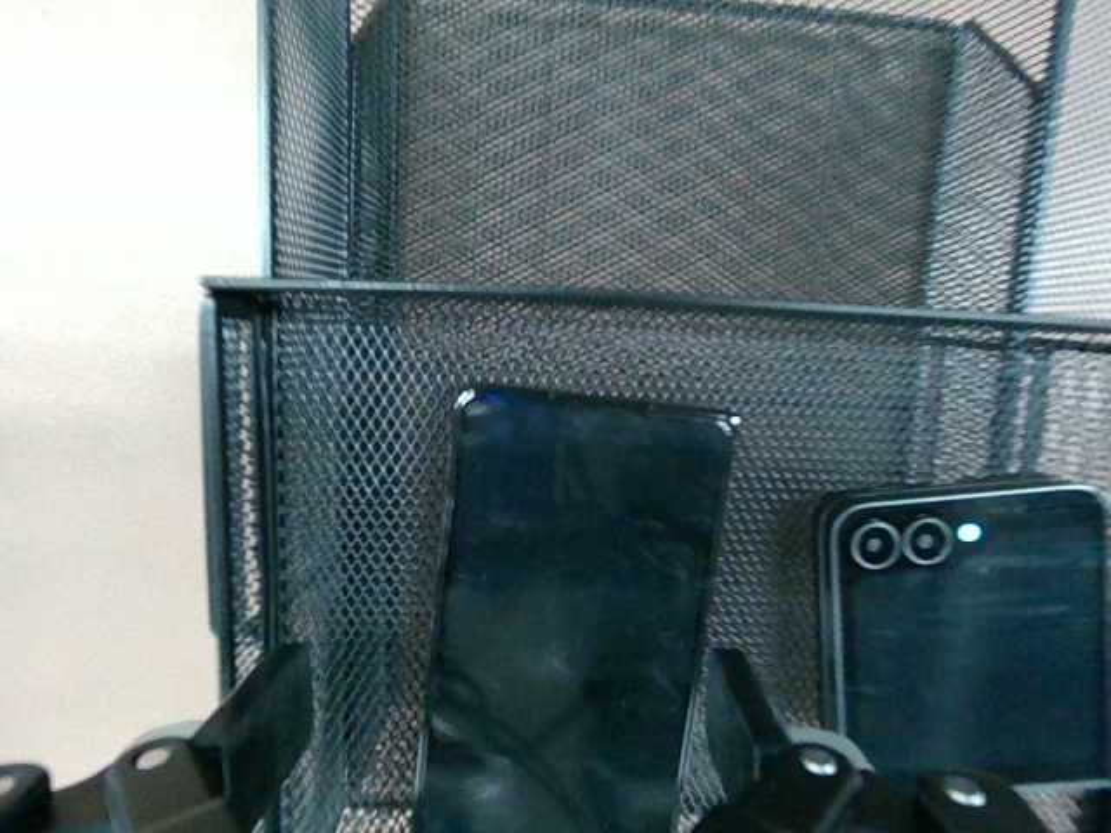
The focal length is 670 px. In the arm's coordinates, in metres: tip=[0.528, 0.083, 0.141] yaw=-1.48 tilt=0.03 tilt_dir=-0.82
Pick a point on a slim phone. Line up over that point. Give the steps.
Slim phone: at (584, 606)
Going straight down, the gripper lands at: (516, 641)
Gap right in the image: about 0.018 m
Gap up in the image: about 0.009 m
Image right, in the arm's axes = (cos(yaw), sin(yaw)) = (cos(-1.48), sin(-1.48)) = (0.091, -0.996)
Image up, in the arm's axes = (-sin(yaw), cos(yaw)) = (0.996, 0.091)
Move = gap right * image right + gap up * image up = 0.018 * (0.091, -0.996) + 0.009 * (0.996, 0.091) = (0.011, -0.017) m
Goal = tip + move = (0.528, 0.083) + (0.011, -0.017) = (0.539, 0.066) m
Length of the move = sqrt(0.011^2 + (-0.017)^2) = 0.02025 m
Already lined up (within 0.02 m)? 0.02025 >= 0.02, so no
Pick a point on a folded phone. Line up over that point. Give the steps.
Folded phone: at (971, 606)
Going straight down, the gripper lands at: (516, 641)
Gap right in the image: about 0.117 m
Gap up in the image: about 0.008 m
Image right, in the arm's axes = (cos(yaw), sin(yaw)) = (cos(-1.48), sin(-1.48)) = (0.091, -0.996)
Image up, in the arm's axes = (-sin(yaw), cos(yaw)) = (0.996, 0.091)
Move = gap right * image right + gap up * image up = 0.117 * (0.091, -0.996) + 0.008 * (0.996, 0.091) = (0.019, -0.116) m
Goal = tip + move = (0.528, 0.083) + (0.019, -0.116) = (0.547, -0.033) m
Length of the move = sqrt(0.019^2 + (-0.116)^2) = 0.118 m
Already lined up (within 0.02 m)? 0.118 >= 0.02, so no
